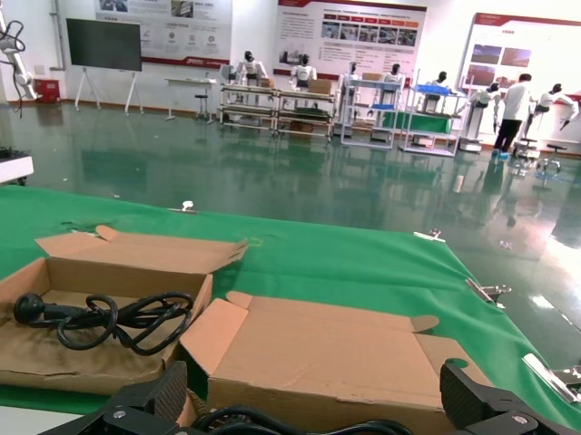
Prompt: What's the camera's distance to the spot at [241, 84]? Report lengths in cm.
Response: Approx. 605 centimeters.

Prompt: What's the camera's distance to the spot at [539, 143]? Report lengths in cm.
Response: Approx. 587 centimeters.

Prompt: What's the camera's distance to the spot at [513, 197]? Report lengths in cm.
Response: Approx. 428 centimeters.

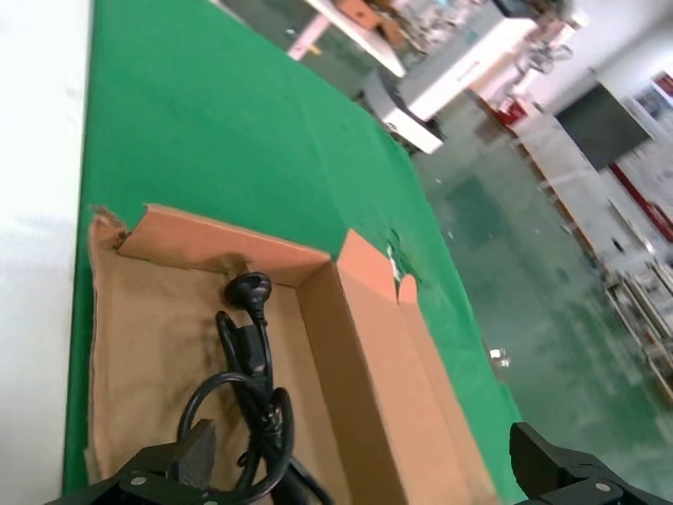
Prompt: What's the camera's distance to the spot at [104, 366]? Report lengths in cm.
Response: Approx. 22 centimeters.

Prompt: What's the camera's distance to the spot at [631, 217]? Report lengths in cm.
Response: Approx. 546 centimeters.

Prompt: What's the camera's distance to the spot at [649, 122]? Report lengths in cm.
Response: Approx. 545 centimeters.

